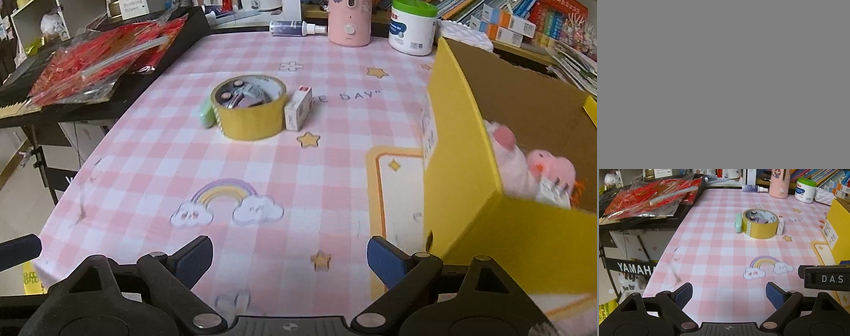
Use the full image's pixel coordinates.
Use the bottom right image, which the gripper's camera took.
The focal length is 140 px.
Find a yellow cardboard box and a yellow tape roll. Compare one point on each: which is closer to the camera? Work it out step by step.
Yellow cardboard box: at (848, 234), depth: about 22.6 cm
Yellow tape roll: at (759, 223), depth: about 31.0 cm
Depths: 22.6 < 31.0
Closer: yellow cardboard box
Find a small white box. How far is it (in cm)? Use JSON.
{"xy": [780, 224], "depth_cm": 33.2}
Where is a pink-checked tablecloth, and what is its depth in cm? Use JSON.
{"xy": [714, 241], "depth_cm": 32.8}
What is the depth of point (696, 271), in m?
0.262
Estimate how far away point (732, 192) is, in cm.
57.3
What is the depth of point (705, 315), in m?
0.199
